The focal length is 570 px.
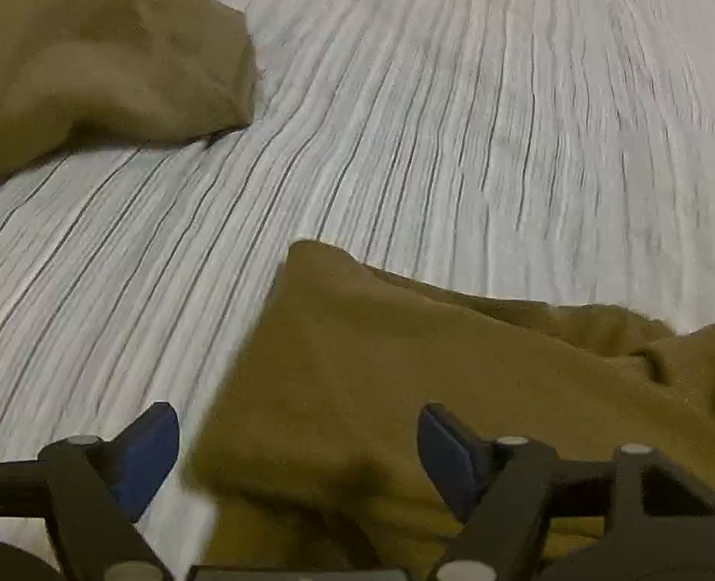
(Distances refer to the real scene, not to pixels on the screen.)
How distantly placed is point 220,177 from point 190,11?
127mm

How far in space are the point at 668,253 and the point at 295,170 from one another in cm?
30.2

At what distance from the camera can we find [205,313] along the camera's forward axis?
0.847 ft

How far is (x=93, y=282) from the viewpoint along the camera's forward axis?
0.826 feet

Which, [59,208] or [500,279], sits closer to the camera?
[59,208]

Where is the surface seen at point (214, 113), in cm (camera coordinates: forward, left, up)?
(31.4, 8.3, 10.4)

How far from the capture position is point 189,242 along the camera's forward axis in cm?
27.5

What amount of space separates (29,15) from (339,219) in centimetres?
20.7

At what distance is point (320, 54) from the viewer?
0.390 meters

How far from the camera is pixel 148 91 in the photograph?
0.968ft

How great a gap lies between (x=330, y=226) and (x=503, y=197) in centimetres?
13.4

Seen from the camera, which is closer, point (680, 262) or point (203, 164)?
point (203, 164)

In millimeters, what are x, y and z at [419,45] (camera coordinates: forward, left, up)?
(426, -53, 196)

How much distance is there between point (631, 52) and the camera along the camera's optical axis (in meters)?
0.536

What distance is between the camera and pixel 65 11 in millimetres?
255

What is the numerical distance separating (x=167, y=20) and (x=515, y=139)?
259 millimetres

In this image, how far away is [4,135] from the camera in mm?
242

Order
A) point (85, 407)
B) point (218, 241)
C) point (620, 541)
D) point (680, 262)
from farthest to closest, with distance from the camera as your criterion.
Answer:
point (680, 262) > point (218, 241) > point (85, 407) > point (620, 541)

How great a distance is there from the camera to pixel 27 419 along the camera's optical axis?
216 mm

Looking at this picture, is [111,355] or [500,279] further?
[500,279]

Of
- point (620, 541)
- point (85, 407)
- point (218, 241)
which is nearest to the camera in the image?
point (620, 541)

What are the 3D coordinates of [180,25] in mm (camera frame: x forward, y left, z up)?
(319, 109, 168)

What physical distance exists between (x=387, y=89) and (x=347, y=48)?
0.159ft
